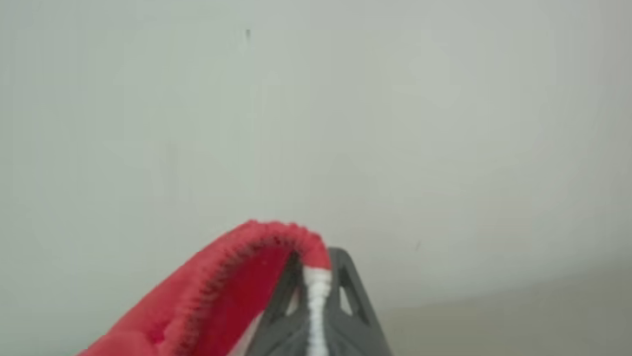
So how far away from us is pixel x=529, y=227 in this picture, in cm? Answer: 57.6 centimeters
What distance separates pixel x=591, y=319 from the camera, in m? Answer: 0.386 meters
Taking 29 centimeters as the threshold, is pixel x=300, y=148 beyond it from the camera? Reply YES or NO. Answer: YES
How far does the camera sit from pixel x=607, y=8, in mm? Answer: 527 millimeters
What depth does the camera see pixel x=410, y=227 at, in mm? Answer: 536 millimeters
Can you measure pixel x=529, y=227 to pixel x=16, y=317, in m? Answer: 0.649 meters
